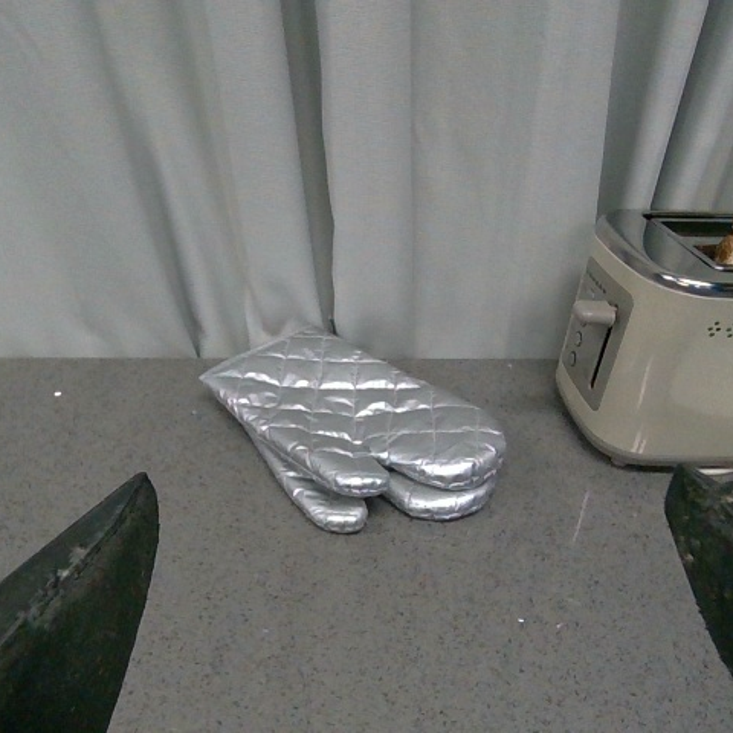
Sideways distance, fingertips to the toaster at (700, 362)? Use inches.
That's 10.2 inches right.
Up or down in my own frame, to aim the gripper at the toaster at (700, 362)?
Move the gripper down.
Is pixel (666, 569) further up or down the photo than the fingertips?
In the photo, pixel (666, 569) appears further down.
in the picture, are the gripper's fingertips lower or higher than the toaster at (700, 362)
The gripper's fingertips are lower in the picture.
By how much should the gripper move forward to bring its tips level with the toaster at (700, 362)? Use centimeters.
It's 32.7 centimeters.
